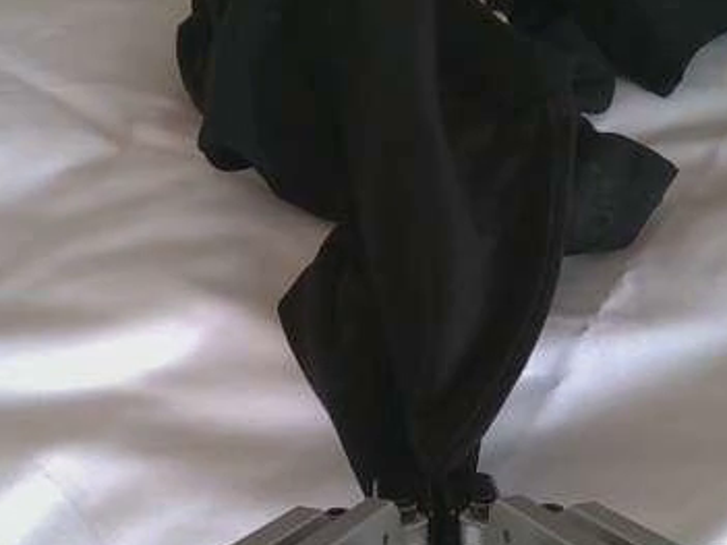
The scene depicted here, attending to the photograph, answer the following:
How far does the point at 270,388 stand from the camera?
259 mm

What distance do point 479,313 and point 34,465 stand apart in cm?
14.7

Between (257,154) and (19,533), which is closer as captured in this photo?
(19,533)

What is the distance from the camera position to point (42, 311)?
0.294m

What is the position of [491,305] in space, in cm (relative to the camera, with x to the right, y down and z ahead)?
(3.5, 0.9, 21.9)

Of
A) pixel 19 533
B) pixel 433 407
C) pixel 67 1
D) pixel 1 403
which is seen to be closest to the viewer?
pixel 433 407

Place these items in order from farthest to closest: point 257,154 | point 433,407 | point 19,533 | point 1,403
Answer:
point 257,154 > point 1,403 > point 19,533 > point 433,407

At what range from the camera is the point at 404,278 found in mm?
227

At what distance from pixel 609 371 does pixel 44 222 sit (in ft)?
0.773

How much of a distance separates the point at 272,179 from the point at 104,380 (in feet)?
0.323

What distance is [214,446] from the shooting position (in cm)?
24.9

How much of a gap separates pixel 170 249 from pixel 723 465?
0.199 metres

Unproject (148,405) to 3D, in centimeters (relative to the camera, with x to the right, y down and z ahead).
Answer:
(-6.9, 4.3, 26.2)

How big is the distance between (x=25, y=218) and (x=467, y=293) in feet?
0.715

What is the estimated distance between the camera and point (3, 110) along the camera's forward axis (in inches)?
16.03

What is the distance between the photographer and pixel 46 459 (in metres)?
0.255

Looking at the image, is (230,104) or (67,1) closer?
(230,104)

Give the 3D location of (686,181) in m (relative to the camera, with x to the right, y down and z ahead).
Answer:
(0.117, -0.033, 0.294)

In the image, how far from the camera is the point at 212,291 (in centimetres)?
28.6

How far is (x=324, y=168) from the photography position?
0.997 feet

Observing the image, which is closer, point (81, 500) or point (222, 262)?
point (81, 500)

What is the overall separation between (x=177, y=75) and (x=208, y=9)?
0.123ft

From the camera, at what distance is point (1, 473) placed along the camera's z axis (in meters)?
0.254
